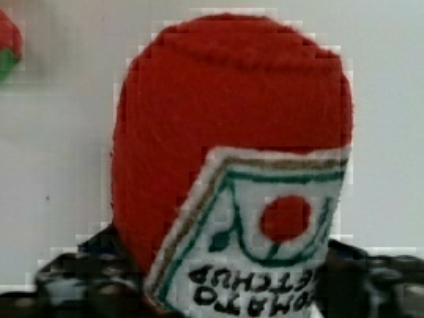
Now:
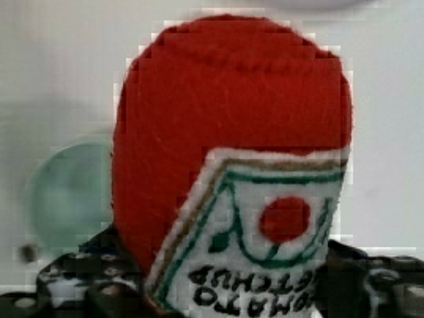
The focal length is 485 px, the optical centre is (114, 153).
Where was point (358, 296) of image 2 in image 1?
on the gripper
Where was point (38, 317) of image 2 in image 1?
on the gripper
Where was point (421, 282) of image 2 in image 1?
on the gripper
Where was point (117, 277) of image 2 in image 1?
on the gripper
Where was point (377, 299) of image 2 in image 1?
on the gripper
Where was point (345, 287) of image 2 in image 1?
on the gripper
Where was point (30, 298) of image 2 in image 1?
on the gripper
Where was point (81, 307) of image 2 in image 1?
on the gripper
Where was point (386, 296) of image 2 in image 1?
on the gripper
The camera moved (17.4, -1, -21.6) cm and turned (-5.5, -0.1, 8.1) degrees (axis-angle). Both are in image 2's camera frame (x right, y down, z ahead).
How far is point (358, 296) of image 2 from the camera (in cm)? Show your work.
In image 1: it moves with the camera, so can't triangulate
Depth by eye ≈ 12.3 cm
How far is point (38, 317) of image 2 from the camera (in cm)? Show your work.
In image 1: it moves with the camera, so can't triangulate
Depth by eye ≈ 9.9 cm
